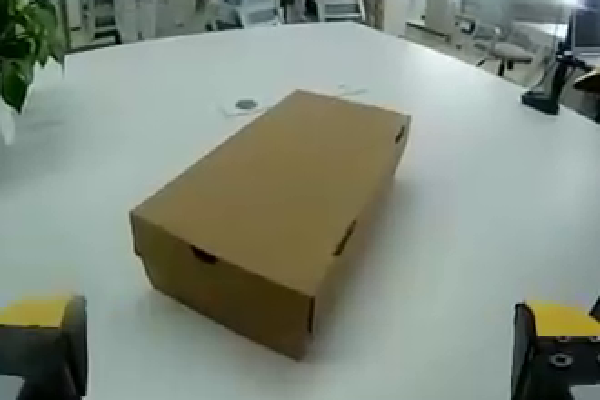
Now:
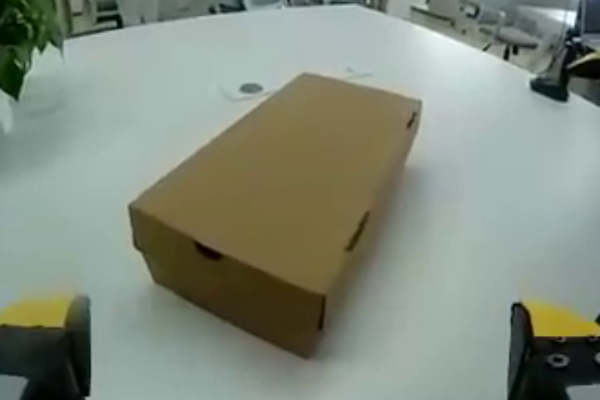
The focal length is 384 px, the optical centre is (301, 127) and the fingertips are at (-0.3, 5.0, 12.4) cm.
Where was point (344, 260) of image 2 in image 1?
[331, 265]
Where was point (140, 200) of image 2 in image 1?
[141, 208]
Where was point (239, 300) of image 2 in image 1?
[232, 304]
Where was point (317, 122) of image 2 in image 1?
[309, 137]
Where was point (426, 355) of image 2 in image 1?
[415, 359]
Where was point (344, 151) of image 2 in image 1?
[334, 164]
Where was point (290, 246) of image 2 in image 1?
[281, 251]
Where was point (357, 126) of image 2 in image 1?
[347, 140]
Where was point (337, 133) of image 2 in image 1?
[328, 147]
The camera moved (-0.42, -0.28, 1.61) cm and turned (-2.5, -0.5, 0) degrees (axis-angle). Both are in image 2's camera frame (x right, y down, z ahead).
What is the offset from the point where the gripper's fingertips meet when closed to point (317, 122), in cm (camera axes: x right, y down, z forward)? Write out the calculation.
Same point in image 1: (309, 137)
Lens distortion: small
With the camera's turn undone = (309, 137) rotated by (2.5, 0.5, 0) degrees = (312, 120)
Shift in x = 312 - 317 = -5 px, too small to triangulate
Depth ≈ 37.6 cm
Right of the camera = (x - centre x) · depth / focal length = (317 - 301) · 37.6 / 384 = 1.6 cm
Down from the camera = (y - centre y) · depth / focal length = (122 - 127) · 37.6 / 384 = -0.5 cm
From the fingertips = (right, down, depth) - fingertips = (1.6, -0.5, 37.6) - (-0.3, 5.0, 12.4) = (1.9, -5.5, 25.2) cm
If I closed now, would that point be between the fingertips? no
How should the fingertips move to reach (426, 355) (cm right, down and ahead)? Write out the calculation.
Same point in image 1: (415, 359)
Lens distortion: significant, but it mostly cancels in the depth
With the camera's turn undone = (415, 359) rotated by (2.5, 0.5, 0) degrees = (416, 337)
Shift in y = 337 - 355 = -18 px
Pixels from centre = 337 - 127 = 210 px
Depth = (focal length · move down - pixels from centre · move ahead) / shift = (384 · (-0.28) - 210 · 1.61) / (-18) = (-107.52 - 338.1) / (-18) = -445.62 / (-18) = 24.8 cm
Right of the camera ≈ 9.6 cm
Down from the camera ≈ 17.6 cm
From the fingertips = (right, down, depth) - fingertips = (9.6, 17.6, 24.8) - (-0.3, 5.0, 12.4) = (9.9, 12.6, 12.4) cm
If I closed now, would that point be between the fingertips? no
